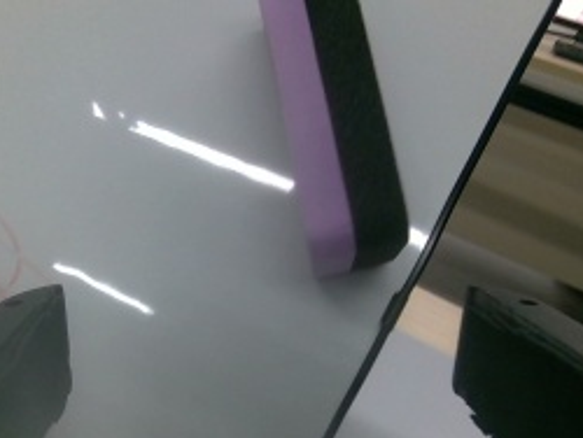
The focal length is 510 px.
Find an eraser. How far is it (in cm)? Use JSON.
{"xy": [348, 182], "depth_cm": 14.5}
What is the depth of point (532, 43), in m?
0.176
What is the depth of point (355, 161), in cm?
14.5
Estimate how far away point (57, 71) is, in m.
0.219
